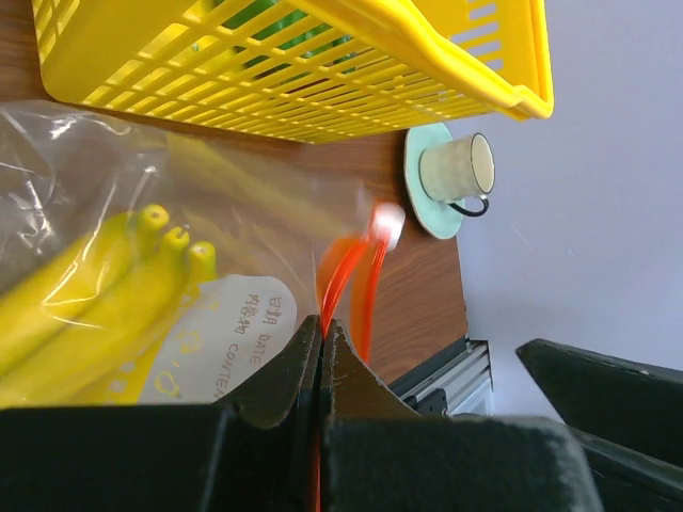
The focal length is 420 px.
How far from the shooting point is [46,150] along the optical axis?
267mm

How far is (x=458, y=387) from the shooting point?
68.5 cm

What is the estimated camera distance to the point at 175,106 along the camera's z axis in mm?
286

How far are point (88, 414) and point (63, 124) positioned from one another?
0.31 m

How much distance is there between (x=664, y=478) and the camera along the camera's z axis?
10.7 centimetres

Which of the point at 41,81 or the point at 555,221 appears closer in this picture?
the point at 41,81

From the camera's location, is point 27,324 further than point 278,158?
No

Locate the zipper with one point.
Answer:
(339, 280)

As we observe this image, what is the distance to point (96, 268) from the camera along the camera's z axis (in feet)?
0.89

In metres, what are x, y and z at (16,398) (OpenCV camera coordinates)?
(-0.197, 0.083, 0.244)

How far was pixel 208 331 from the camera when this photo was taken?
29.5cm

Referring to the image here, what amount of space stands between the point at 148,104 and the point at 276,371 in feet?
0.84

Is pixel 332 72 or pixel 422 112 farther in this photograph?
pixel 422 112

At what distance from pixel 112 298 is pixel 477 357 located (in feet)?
2.09

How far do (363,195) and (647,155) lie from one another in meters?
0.42

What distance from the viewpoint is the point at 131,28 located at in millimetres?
178

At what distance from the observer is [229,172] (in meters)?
0.38

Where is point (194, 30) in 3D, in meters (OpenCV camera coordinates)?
(-0.066, -0.099, 0.178)

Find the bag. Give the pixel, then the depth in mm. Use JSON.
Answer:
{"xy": [85, 160], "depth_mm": 285}
